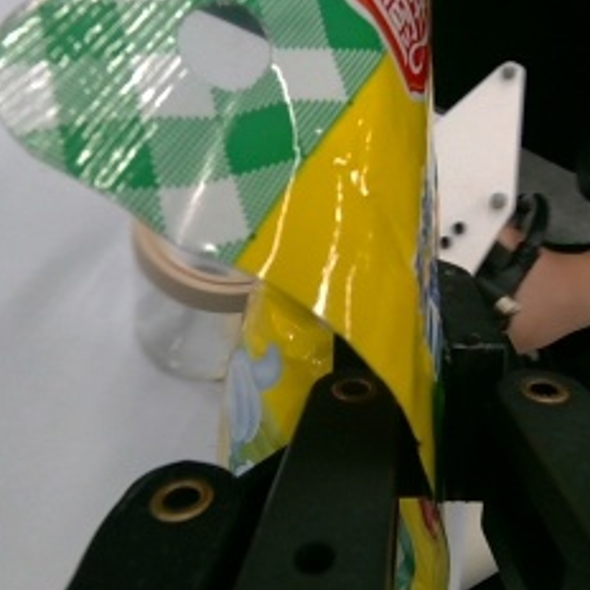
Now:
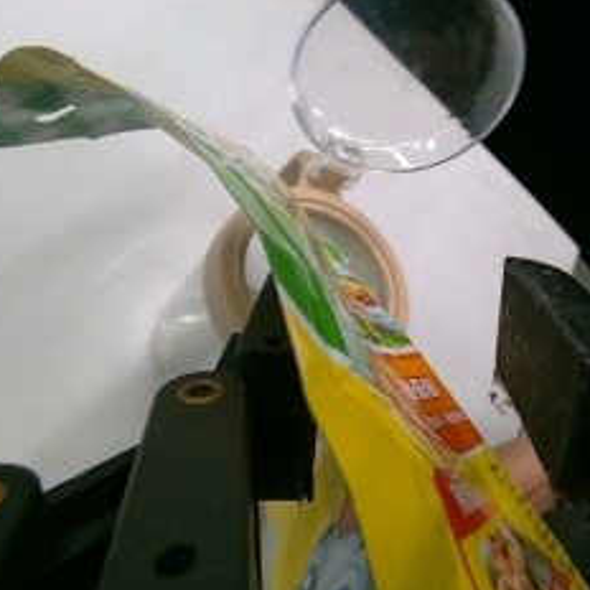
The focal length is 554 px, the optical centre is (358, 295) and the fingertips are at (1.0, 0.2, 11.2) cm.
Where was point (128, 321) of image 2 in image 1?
[112, 321]
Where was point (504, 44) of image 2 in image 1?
out of view
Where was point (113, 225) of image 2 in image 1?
[77, 253]
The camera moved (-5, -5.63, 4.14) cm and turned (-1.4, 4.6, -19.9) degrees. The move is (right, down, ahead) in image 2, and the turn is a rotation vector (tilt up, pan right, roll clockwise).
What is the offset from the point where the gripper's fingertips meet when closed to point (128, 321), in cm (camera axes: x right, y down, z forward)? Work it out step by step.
In image 1: (112, 321)
Lens distortion: small
Corrected for the turn = (112, 321) rotated by (1.4, -4.6, 19.9) degrees = (66, 212)
Shift in y = 212 - 321 = -109 px
Pixels from centre = 212 - 295 = -83 px
Depth = (focal length * move down - pixels from centre * move ahead) / shift = (554 * (-5.63) - (-83) * 4.14) / (-109) = (-3119.02 - (-343.62)) / (-109) = -2775.4 / (-109) = 25.5 cm
Right of the camera = (x - centre x) * depth / focal length = (128 - 358) * 25.5 / 554 = -10.6 cm
Down from the camera = (y - centre y) * depth / focal length = (321 - 295) * 25.5 / 554 = 1.2 cm
From the fingertips = (right, down, depth) - fingertips = (-10.6, 1.2, 25.5) - (1.0, 0.2, 11.2) = (-11.6, 1.0, 14.3) cm
If I closed now, would that point be between the fingertips? no
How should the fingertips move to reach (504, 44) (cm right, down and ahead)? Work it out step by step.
In image 1: out of view, so can't triangulate
Depth by eye: about 18.6 cm
Right of the camera = (x - centre x) * depth / focal length = (504 - 358) * 18.6 / 554 = 4.9 cm
Down from the camera = (y - centre y) * depth / focal length = (44 - 295) * 18.6 / 554 = -8.4 cm
From the fingertips = (right, down, depth) - fingertips = (4.9, -8.4, 18.6) - (1.0, 0.2, 11.2) = (3.9, -8.6, 7.4) cm
If I closed now, would that point be between the fingertips? no
